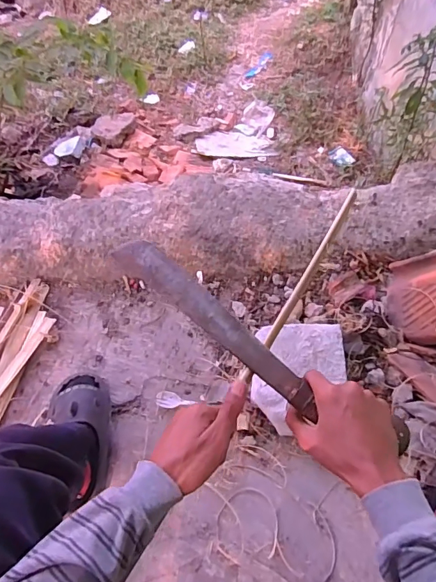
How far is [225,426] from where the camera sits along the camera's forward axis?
442mm

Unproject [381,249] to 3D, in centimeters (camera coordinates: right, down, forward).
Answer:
(42.5, -10.7, 113.2)

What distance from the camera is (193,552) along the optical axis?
84.5 centimetres

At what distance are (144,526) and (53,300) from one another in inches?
33.33

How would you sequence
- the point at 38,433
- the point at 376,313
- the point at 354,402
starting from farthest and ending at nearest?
1. the point at 376,313
2. the point at 38,433
3. the point at 354,402

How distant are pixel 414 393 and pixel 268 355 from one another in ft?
1.92

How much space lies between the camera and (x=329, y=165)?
179.3 centimetres

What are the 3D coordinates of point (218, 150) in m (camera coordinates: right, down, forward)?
(0.004, -0.646, 2.011)

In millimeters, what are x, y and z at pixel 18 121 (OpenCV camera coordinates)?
(-968, -820, 2116)

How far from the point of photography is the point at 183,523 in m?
0.87

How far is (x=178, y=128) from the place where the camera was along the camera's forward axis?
2072mm

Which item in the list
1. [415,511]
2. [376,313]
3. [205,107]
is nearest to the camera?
[415,511]

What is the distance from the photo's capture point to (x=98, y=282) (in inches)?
45.67

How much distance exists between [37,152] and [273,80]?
1301mm

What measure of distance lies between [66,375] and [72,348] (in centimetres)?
6.7

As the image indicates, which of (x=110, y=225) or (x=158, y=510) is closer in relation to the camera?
(x=158, y=510)

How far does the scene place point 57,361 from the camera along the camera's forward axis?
3.435ft

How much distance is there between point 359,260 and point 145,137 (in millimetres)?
1314

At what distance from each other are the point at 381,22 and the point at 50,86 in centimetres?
170.2

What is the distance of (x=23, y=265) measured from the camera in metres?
1.12

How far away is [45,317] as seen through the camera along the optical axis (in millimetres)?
1077

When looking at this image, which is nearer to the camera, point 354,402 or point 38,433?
point 354,402

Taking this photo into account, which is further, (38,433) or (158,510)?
(38,433)
